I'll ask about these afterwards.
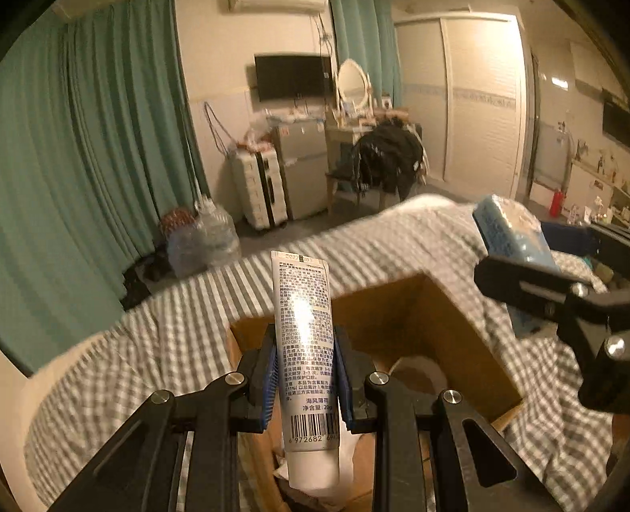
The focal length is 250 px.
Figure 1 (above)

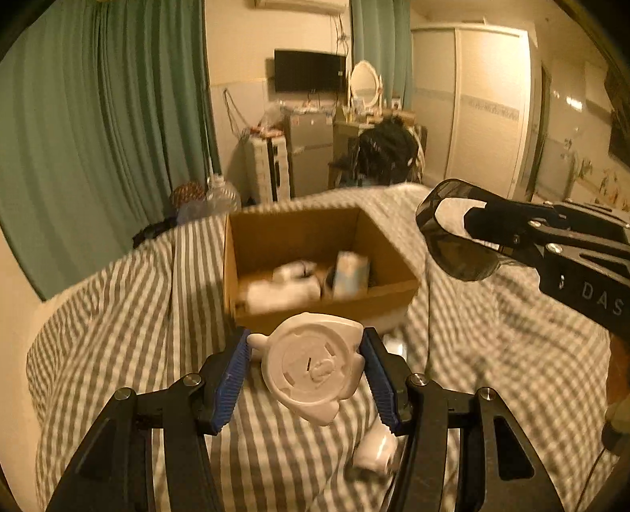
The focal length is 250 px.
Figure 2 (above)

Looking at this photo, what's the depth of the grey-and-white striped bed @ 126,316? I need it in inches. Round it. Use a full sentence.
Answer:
From the viewpoint of this photo, the grey-and-white striped bed @ 126,316 is 10in away.
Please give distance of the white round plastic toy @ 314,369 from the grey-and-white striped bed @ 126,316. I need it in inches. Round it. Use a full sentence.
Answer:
The vector from the white round plastic toy @ 314,369 to the grey-and-white striped bed @ 126,316 has a length of 12in.
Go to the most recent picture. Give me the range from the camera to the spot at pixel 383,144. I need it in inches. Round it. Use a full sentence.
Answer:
Seen from the camera, the spot at pixel 383,144 lies at a depth of 52in.
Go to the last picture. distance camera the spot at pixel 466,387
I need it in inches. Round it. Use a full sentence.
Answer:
Measured from the camera, the spot at pixel 466,387 is 9in away.
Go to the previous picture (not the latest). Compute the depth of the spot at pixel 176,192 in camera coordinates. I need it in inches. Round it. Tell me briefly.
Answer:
The camera depth at the spot at pixel 176,192 is 72in.
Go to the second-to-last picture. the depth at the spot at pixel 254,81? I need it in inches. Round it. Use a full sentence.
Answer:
The distance between the lens and the spot at pixel 254,81 is 63in.
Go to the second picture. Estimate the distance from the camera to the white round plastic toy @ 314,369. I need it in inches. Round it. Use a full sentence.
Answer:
The camera is separated from the white round plastic toy @ 314,369 by 4in.
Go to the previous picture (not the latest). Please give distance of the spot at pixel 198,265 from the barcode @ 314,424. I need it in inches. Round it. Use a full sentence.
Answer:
The segment joining the spot at pixel 198,265 and the barcode @ 314,424 has a length of 65in.
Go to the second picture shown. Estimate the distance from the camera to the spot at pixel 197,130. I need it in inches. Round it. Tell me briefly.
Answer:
The depth of the spot at pixel 197,130 is 70in.
